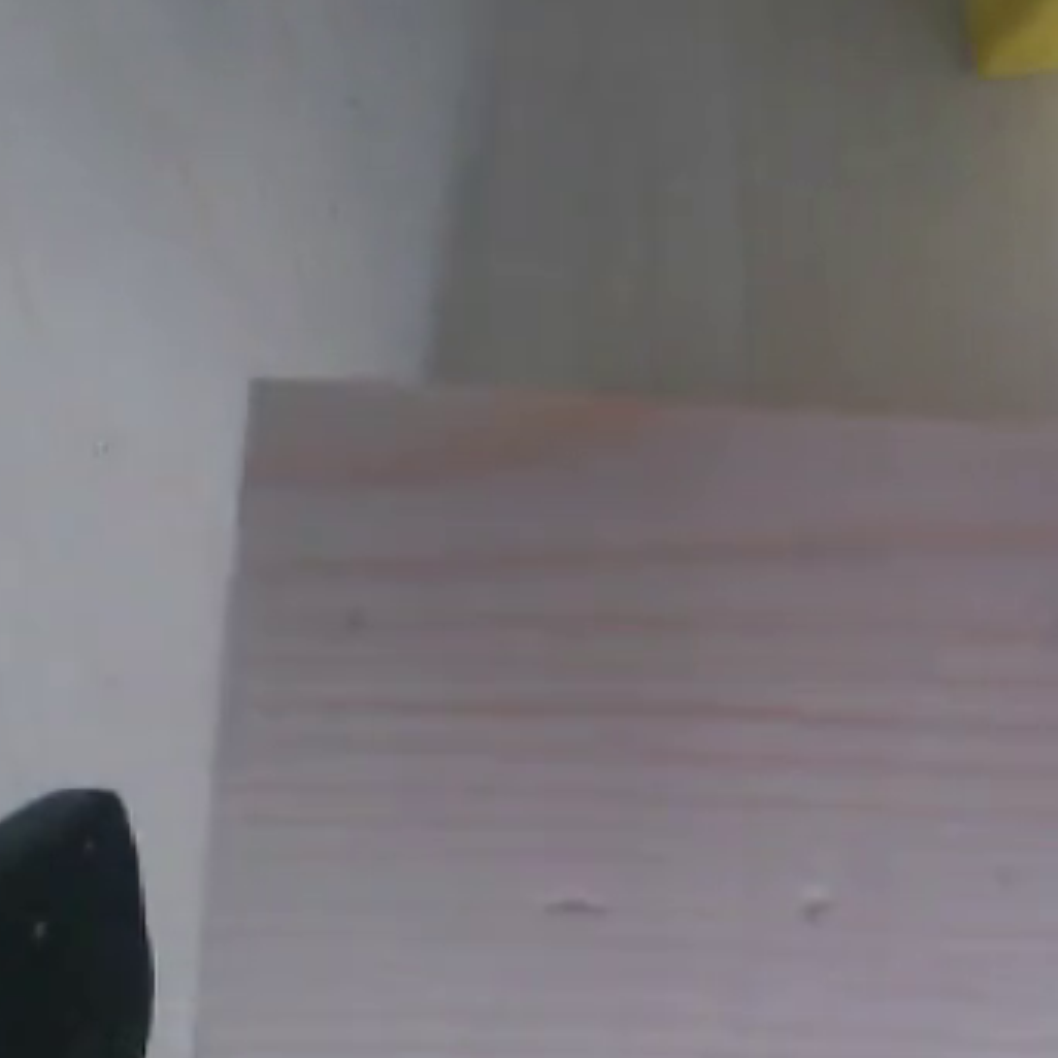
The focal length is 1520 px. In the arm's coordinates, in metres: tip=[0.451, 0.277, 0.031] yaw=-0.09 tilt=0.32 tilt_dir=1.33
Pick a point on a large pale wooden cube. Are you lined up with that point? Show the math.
Large pale wooden cube: pixel (867, 716)
Going straight down, the gripper lands at: (758, 891)
Gap right in the image ≈ 0.004 m
Gap up in the image ≈ 0.018 m
Image right, in the arm's axes = (cos(yaw), sin(yaw)) = (cos(-0.09), sin(-0.09)) = (0.996, -0.090)
Image up, in the arm's axes = (-sin(yaw), cos(yaw)) = (0.090, 0.996)
Move = gap right · image right + gap up · image up = 0.004 · (0.996, -0.090) + 0.018 · (0.090, 0.996) = (0.006, 0.018) m
Target = tip + move = (0.451, 0.277) + (0.006, 0.018) = (0.457, 0.295) m
Distance to move = √(0.006² + 0.018²) = 0.019 m
Lined up (within 0.02 m)? 0.019 < 0.02, so yes
